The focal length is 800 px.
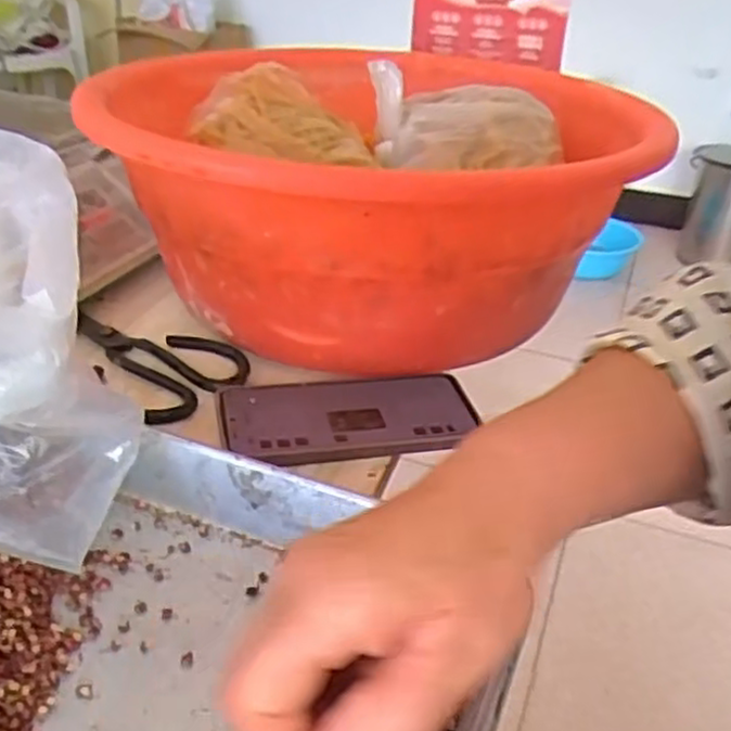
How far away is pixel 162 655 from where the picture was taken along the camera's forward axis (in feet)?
1.142

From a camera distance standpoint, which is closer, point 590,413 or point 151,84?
point 590,413

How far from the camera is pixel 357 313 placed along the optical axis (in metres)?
0.509

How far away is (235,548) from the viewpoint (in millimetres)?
410

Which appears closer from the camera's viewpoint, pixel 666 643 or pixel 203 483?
pixel 203 483

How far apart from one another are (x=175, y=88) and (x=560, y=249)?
0.374 meters

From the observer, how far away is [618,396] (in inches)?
12.00

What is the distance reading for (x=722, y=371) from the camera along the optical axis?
309mm

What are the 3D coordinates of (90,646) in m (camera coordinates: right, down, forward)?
(-0.122, 0.125, 0.351)

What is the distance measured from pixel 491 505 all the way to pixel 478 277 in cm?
27.4

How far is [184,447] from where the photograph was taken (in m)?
0.421

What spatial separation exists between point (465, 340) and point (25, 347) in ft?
0.992

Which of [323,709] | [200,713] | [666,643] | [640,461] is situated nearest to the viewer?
[323,709]

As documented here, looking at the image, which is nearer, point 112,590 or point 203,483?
point 112,590

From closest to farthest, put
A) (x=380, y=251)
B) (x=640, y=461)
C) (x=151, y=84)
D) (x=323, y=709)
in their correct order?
1. (x=323, y=709)
2. (x=640, y=461)
3. (x=380, y=251)
4. (x=151, y=84)

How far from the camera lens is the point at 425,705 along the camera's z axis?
8.80 inches

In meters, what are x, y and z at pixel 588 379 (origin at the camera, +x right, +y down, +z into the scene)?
(0.088, 0.005, 0.314)

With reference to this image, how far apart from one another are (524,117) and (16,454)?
41.9 cm

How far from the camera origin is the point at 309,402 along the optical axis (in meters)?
0.519

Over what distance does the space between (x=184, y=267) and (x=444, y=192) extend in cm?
21.3

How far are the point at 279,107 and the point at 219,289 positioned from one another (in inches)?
5.89

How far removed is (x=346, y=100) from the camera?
0.830 m

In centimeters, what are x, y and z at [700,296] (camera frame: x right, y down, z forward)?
(13.8, -2.8, 33.0)
